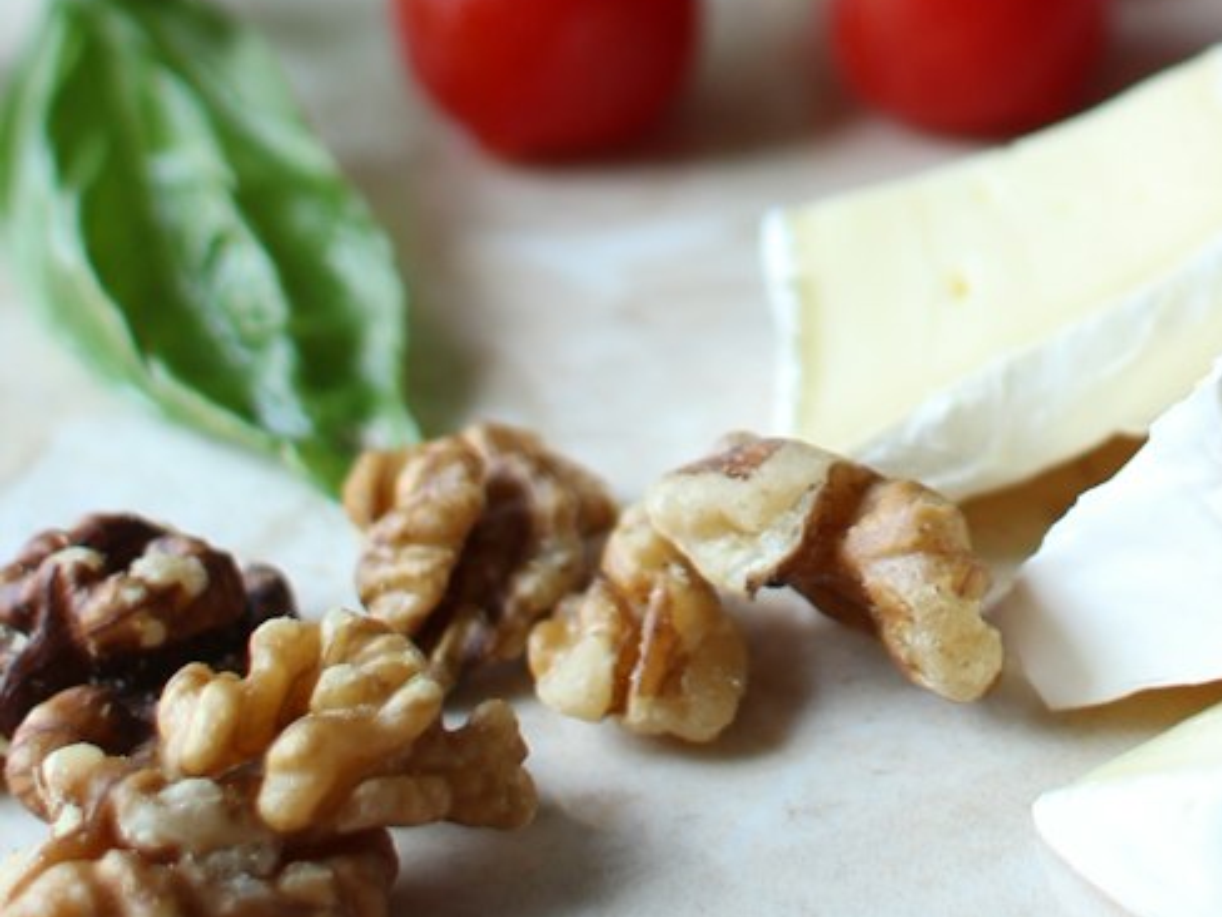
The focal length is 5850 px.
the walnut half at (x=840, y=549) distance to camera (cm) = 34
